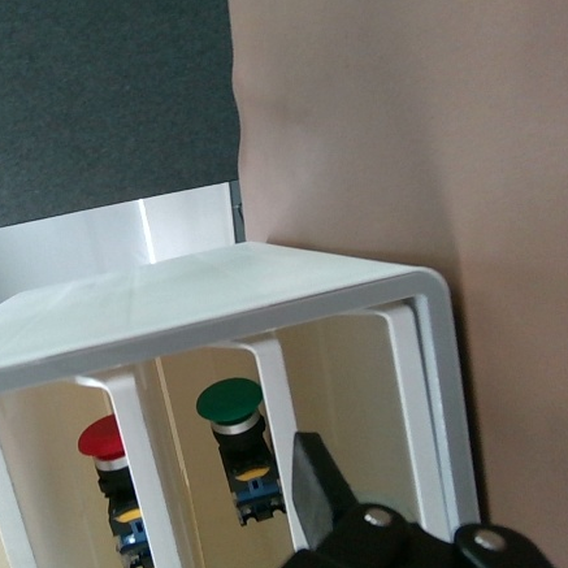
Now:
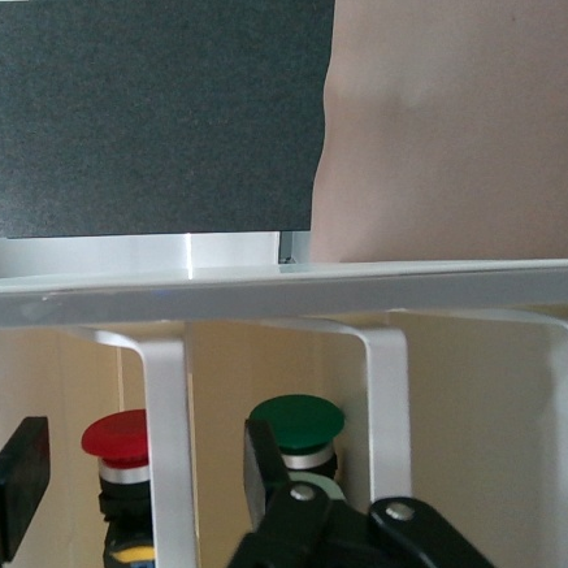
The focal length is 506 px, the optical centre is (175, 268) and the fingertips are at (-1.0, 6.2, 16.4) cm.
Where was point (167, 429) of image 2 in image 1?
[133, 433]
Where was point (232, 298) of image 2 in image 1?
[160, 344]
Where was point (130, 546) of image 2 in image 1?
[126, 511]
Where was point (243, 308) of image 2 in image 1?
[169, 348]
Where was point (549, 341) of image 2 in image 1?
[379, 322]
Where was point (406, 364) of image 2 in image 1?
[283, 361]
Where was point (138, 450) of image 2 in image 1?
[118, 446]
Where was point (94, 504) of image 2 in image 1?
[96, 487]
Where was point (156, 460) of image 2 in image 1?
[130, 454]
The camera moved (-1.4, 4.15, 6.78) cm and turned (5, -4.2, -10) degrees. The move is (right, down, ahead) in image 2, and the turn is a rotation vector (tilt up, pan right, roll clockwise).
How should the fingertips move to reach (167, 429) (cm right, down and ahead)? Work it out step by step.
Same point in image 1: (133, 433)
Lens distortion: small
Without the rotation = (133, 433) rotated by (-5, 4.2, 10) degrees = (137, 475)
Parallax in y = 475 - 429 = 46 px
Pixels from centre = 475 - 268 = 207 px
Depth = (focal length * move down - pixels from centre * move ahead) / parallax = (506 * 4.15 - 207 * 6.78) / 46 = (2099.9 - 1403.46) / 46 = 696.44 / 46 = 15.1 cm
Right of the camera = (x - centre x) * depth / focal length = (167 - 175) * 15.1 / 506 = -0.2 cm
Down from the camera = (y - centre y) * depth / focal length = (429 - 268) * 15.1 / 506 = 4.8 cm
Offset = (right, down, depth) - fingertips = (-0.2, 4.8, 15.1) - (-1.0, 6.2, 16.4) = (0.8, -1.4, -1.3) cm
If I closed now, would that point be between the fingertips? maybe
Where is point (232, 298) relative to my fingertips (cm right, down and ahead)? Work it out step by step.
Same point in image 1: (160, 344)
Lens distortion: small
Without the rotation = (160, 344) rotated by (-5, 4.2, 10) degrees = (180, 389)
Parallax in y = 389 - 298 = 91 px
Pixels from centre = 389 - 268 = 121 px
Depth = (focal length * move down - pixels from centre * move ahead) / parallax = (506 * 4.15 - 121 * 6.78) / 91 = (2099.9 - 820.38) / 91 = 1279.52 / 91 = 14.1 cm
Right of the camera = (x - centre x) * depth / focal length = (232 - 175) * 14.1 / 506 = 1.6 cm
Down from the camera = (y - centre y) * depth / focal length = (298 - 268) * 14.1 / 506 = 0.8 cm
Offset = (right, down, depth) - fingertips = (1.6, 0.8, 14.1) - (-1.0, 6.2, 16.4) = (2.6, -5.4, -2.3) cm
If I closed now, would that point be between the fingertips? no
